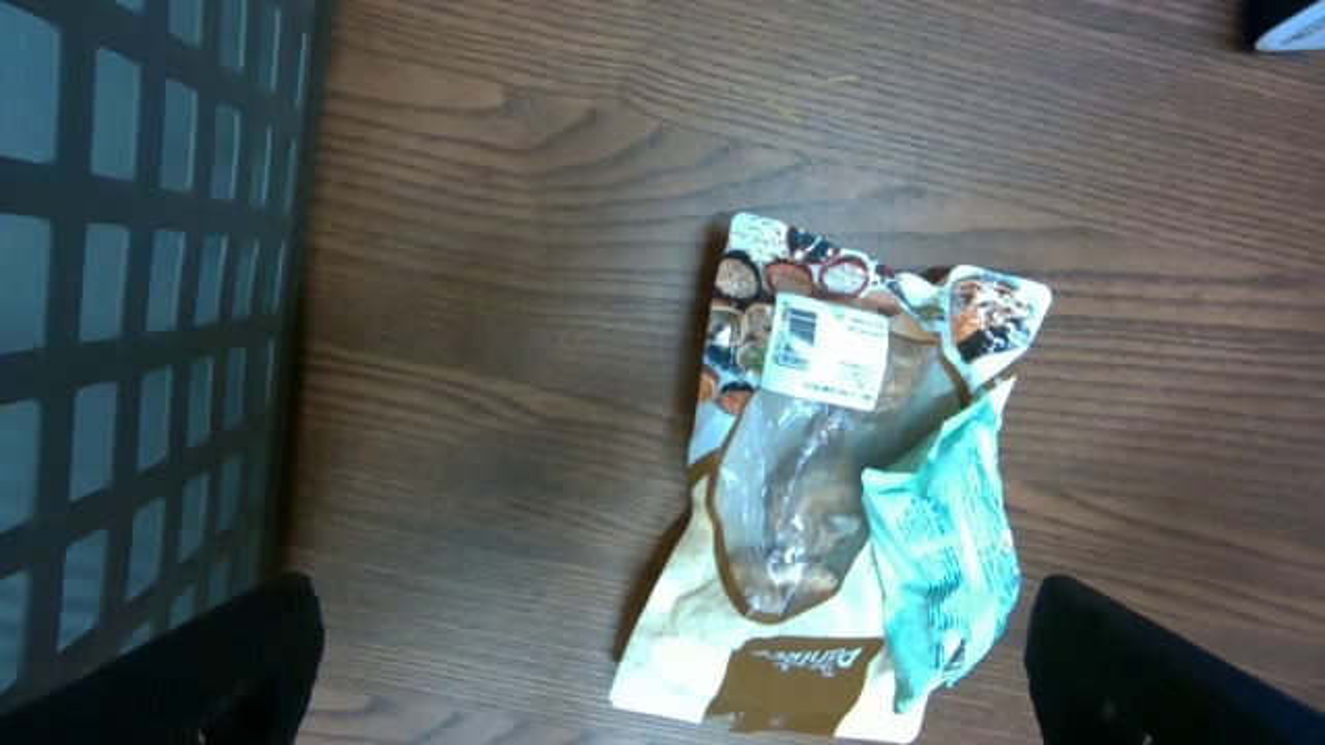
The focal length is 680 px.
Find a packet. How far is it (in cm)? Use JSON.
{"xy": [835, 597], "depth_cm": 29.3}
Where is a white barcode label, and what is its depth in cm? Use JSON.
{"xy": [825, 363], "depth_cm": 27.4}
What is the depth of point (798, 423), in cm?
28.0
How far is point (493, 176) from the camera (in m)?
0.29
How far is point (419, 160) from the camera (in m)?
0.28
